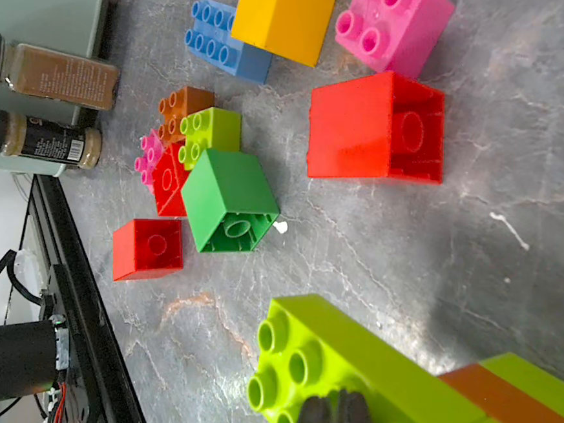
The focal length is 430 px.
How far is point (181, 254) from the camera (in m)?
0.293
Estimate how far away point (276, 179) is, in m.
0.227
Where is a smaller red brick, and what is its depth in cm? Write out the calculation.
Pixel: (148, 250)
Edges: (112, 250), (182, 250)
Span in the image = 182 - 112 = 70 px
Actual span ≈ 4.6 cm
Distance = focal length * actual span / span in the image = 430 * 4.6 / 70 = 28.3 cm
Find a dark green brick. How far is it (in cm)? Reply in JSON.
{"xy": [230, 198], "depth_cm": 20.5}
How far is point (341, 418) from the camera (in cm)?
8.4
